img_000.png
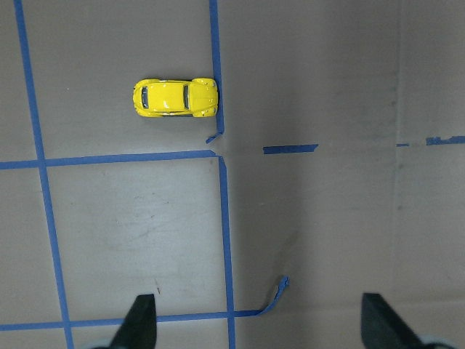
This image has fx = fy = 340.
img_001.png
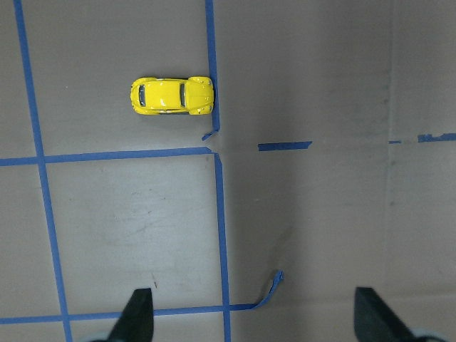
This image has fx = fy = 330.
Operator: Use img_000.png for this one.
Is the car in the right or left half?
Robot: left
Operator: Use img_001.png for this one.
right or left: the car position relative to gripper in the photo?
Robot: left
